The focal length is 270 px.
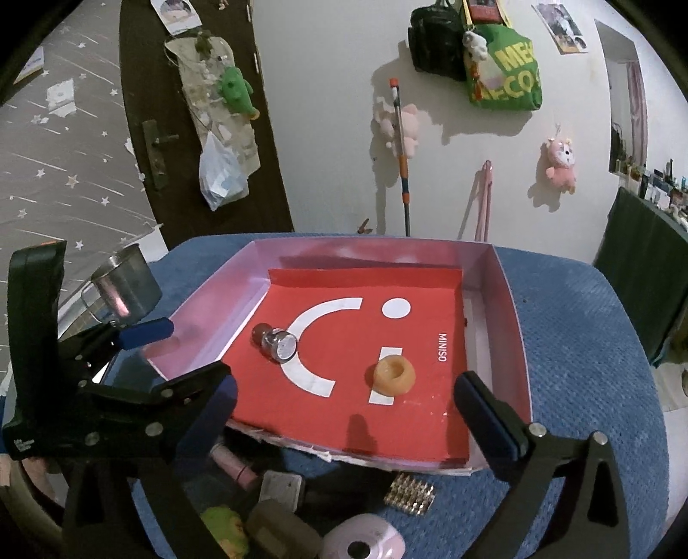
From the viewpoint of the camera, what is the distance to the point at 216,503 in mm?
144

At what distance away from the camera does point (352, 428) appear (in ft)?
0.636

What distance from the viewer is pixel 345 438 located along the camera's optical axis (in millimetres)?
187

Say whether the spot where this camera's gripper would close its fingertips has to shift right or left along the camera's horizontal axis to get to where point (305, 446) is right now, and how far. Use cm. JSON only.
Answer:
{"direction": "left", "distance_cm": 2.7}

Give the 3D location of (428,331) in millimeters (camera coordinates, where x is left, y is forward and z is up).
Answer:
(-86, 260, -34)

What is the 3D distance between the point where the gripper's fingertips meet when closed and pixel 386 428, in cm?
9.4

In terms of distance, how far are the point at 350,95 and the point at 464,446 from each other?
1.316 m

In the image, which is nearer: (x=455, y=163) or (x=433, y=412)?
(x=433, y=412)

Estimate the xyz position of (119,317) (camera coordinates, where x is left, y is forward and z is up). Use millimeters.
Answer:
(407, 347, -35)

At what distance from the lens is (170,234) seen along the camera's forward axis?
758 millimetres

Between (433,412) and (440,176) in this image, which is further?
(440,176)

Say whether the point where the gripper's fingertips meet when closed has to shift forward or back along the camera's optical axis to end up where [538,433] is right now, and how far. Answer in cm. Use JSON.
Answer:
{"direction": "back", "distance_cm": 7.0}

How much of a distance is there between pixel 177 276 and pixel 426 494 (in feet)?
1.807

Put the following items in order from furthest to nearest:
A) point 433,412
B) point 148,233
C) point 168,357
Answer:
point 148,233 > point 168,357 > point 433,412

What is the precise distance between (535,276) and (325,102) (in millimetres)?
1206

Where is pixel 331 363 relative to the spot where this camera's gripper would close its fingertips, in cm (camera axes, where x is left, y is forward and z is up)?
(1.4, 12.3, -2.8)

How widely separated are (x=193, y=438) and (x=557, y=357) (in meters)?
0.301

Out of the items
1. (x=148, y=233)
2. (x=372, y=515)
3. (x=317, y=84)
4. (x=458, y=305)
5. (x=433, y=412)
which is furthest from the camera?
(x=317, y=84)

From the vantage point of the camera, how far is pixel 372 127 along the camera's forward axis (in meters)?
1.035

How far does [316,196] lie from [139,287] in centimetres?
116.8

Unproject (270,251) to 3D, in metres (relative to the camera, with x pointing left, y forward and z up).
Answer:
(0.105, 0.358, 0.065)

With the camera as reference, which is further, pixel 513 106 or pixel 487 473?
pixel 513 106

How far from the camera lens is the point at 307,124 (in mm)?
1112

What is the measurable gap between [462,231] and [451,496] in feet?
4.215

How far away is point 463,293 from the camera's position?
28.9 centimetres

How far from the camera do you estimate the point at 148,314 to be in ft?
1.236

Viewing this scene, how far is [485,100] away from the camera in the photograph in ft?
2.235
